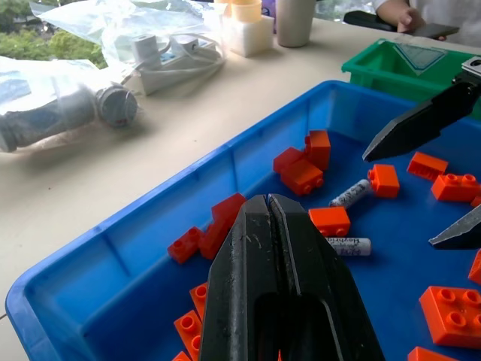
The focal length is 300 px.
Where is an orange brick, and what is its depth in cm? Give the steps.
Pixel: (452, 310)
Opposite edges: (450, 288), (450, 345)
Apparent size = 345 - 288 = 57 px
Physical size ≈ 3.2 cm
Depth = focal length · physical size / apparent size = 300 · 3.2 / 57 = 16.8 cm
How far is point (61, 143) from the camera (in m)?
0.337
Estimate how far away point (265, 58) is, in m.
0.526
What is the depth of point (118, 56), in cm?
39.8
